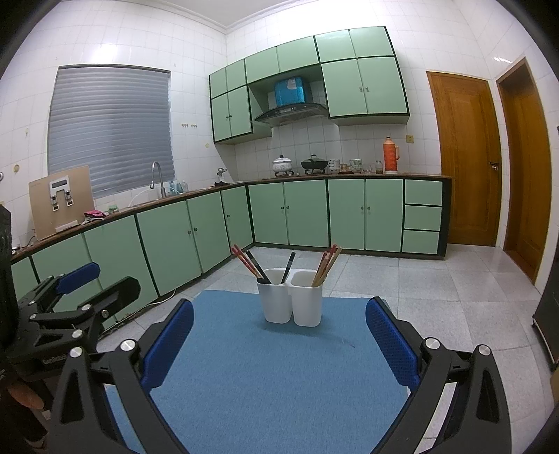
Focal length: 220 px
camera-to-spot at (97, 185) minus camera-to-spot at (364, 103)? -25 centimeters
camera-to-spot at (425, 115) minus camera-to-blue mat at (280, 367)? 128 centimeters
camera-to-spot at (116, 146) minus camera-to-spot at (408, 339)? 135 centimeters
